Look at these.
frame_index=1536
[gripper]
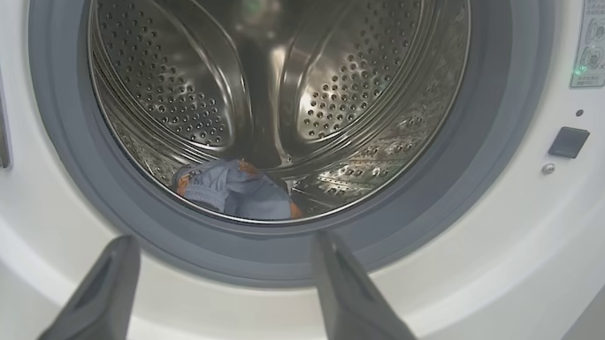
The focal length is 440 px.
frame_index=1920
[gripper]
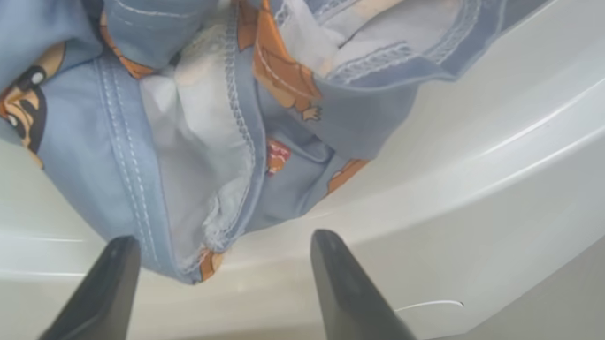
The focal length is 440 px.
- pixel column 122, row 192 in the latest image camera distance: 12 cm
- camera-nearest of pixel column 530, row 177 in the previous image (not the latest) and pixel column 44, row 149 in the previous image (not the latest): pixel column 44, row 149 in the previous image (not the latest)
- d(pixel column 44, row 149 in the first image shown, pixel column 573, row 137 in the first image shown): 35 cm
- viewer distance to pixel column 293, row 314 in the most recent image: 27 cm
